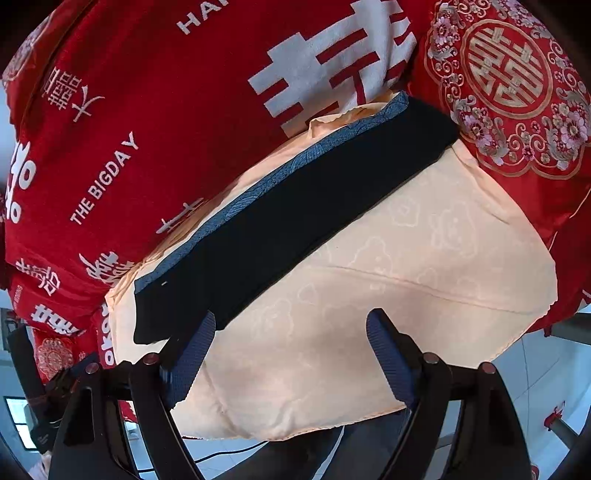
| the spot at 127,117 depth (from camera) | 0.232 m |
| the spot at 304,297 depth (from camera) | 0.323 m |
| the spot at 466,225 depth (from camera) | 0.246 m |
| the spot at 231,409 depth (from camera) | 0.318 m |
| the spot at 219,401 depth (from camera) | 0.328 m |
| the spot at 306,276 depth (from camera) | 0.329 m |
